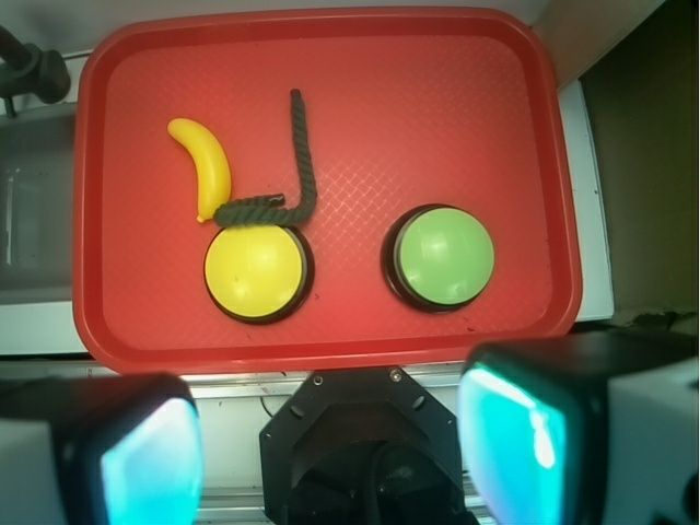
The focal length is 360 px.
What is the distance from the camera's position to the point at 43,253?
300 millimetres

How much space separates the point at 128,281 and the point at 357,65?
0.266m

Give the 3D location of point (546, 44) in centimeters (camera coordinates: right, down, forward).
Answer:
(18.4, -19.2, 29.0)

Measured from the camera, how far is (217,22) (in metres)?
0.295

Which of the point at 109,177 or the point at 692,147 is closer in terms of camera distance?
the point at 692,147

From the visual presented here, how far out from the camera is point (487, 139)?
304 mm

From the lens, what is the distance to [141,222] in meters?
0.295

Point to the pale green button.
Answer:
(442, 255)

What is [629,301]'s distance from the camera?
0.285 meters

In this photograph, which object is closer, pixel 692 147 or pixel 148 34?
pixel 692 147

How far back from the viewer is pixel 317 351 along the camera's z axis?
0.917 ft

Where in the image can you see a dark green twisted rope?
[299, 165]

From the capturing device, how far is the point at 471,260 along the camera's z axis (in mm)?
261

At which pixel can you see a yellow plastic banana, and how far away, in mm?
(203, 165), 284 mm

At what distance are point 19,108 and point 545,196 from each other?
486 millimetres

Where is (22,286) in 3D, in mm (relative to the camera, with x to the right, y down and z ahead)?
(-274, 16, 297)

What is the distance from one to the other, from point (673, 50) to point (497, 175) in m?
0.149

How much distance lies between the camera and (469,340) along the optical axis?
0.282 meters

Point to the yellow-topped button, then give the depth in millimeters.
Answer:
(257,271), 262 millimeters

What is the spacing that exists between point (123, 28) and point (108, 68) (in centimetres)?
3.7

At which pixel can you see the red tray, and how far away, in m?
[438,121], 0.304 m
